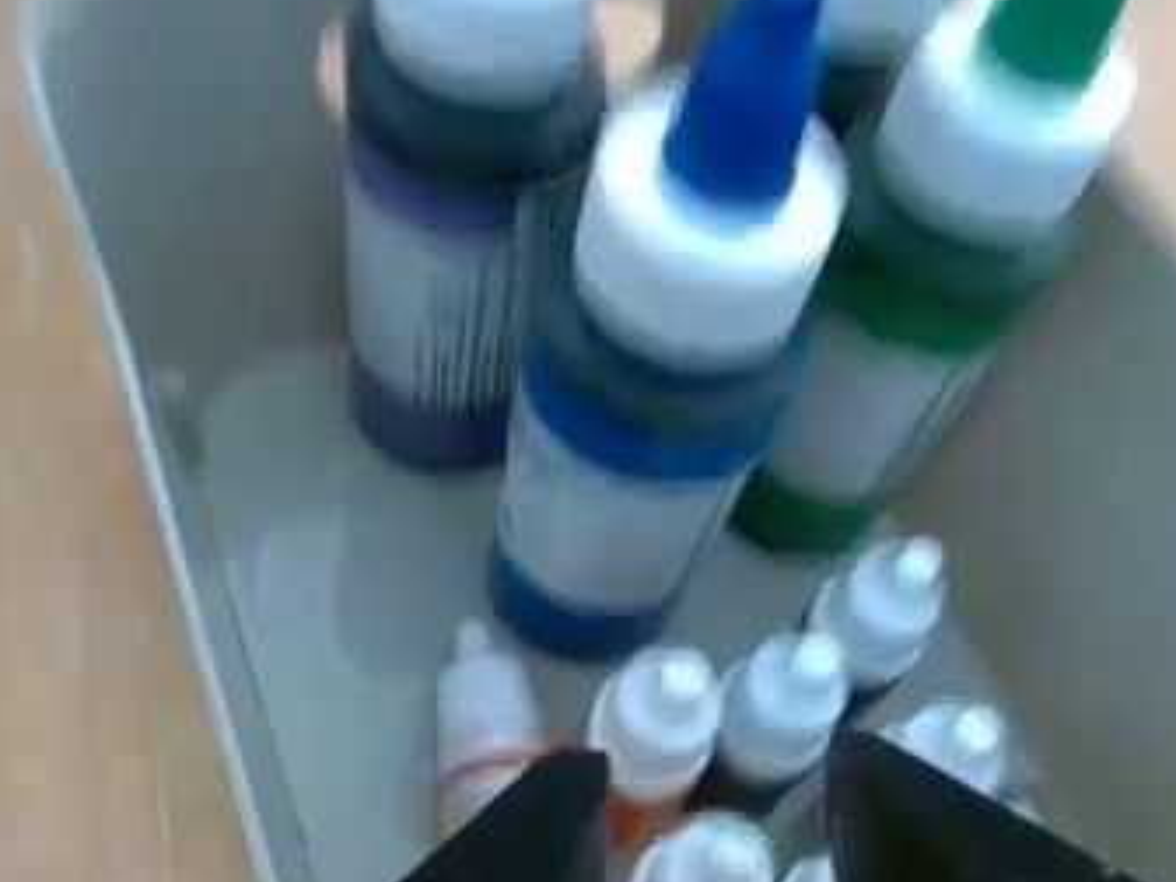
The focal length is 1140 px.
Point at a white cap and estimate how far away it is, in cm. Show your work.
Position in the image: (694, 274)
Endpoints: (585, 201), (821, 266)
Size in pixels = √((821 - 585)² + (266 - 201)²) = 245 px
Physical size ≈ 2.7 cm
Depth = focal length · physical size / size in pixels = 1140 · 2.7 / 245 = 12.6 cm
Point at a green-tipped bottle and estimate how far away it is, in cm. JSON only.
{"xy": [981, 152], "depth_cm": 13.6}
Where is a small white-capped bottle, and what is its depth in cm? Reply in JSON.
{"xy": [701, 876], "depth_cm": 13.9}
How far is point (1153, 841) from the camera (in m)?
0.175
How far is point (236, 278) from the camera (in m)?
0.200
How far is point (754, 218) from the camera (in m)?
0.121
